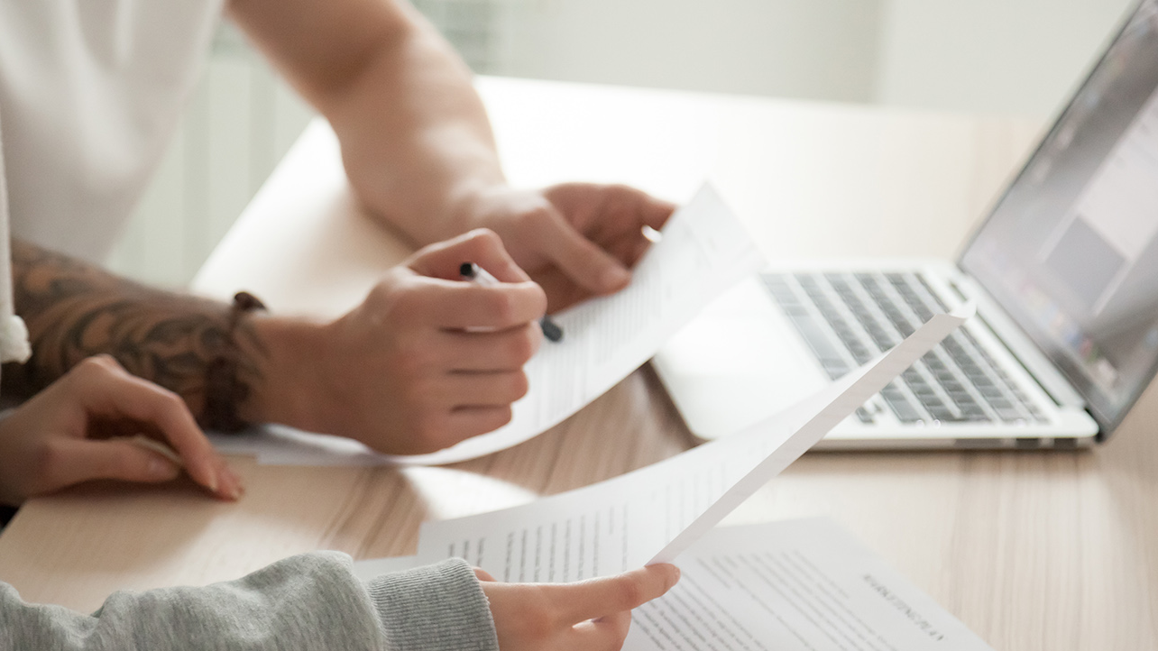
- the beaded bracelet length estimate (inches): 3.0
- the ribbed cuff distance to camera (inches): 29.3
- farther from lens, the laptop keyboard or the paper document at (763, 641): laptop keyboard
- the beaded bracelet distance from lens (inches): 38.6
